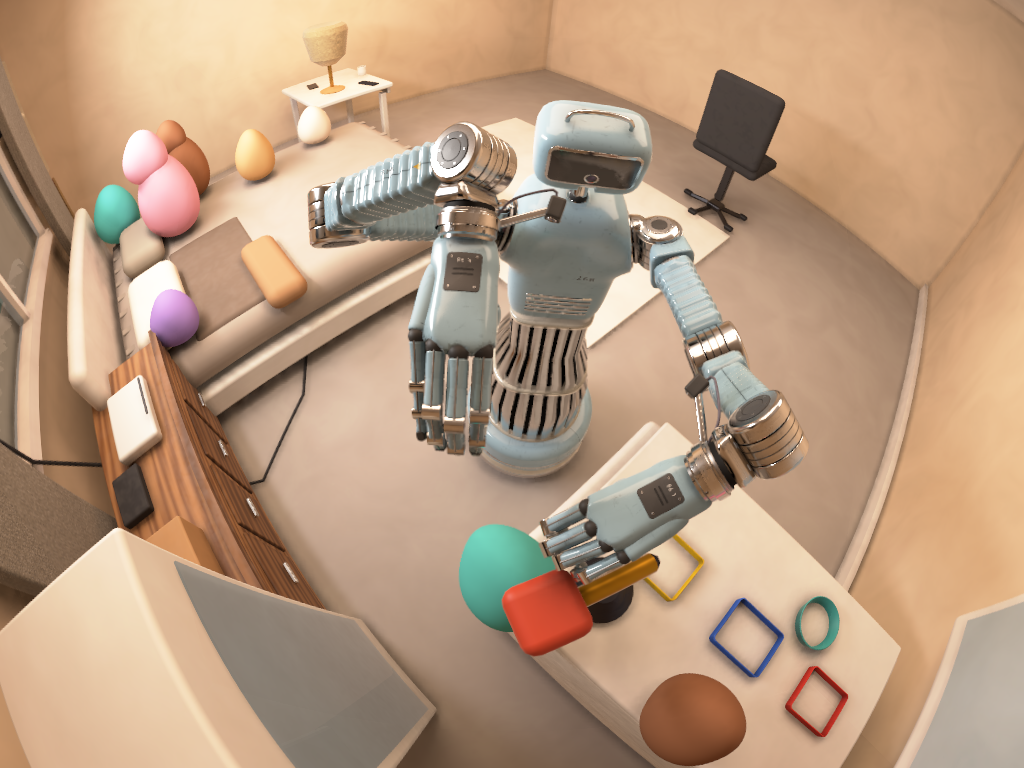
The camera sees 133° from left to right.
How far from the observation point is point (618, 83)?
4.09 m

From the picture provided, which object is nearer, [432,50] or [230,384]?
[230,384]

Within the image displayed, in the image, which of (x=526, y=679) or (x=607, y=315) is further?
(x=607, y=315)

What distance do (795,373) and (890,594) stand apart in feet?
4.37

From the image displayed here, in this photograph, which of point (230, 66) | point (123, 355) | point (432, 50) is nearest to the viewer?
point (123, 355)

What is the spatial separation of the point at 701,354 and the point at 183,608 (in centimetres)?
78.1

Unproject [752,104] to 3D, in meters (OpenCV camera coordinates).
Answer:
(1.413, -1.642, 1.967)

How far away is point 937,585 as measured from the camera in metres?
0.84

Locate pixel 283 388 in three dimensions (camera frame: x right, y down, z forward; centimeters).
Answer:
(-104.2, 2.1, 183.5)

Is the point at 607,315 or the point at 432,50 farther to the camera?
the point at 432,50

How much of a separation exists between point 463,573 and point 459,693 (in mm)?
953

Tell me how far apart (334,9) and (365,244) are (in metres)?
2.80

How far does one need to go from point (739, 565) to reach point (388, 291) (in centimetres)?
176.8

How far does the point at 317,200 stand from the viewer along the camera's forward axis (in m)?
0.55

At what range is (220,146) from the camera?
2789mm

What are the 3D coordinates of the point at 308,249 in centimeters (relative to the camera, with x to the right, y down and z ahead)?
(-89.8, -59.4, 175.0)

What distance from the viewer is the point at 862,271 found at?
277.8 cm

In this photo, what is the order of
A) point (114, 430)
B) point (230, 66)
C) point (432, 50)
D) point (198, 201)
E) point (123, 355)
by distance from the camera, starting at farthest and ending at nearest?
point (432, 50), point (230, 66), point (198, 201), point (123, 355), point (114, 430)

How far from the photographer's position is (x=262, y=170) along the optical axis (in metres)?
2.01

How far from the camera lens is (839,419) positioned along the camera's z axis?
6.365 ft

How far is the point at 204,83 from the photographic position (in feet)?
7.53

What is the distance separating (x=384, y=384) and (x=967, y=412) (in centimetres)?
271.0

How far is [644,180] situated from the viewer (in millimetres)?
3053
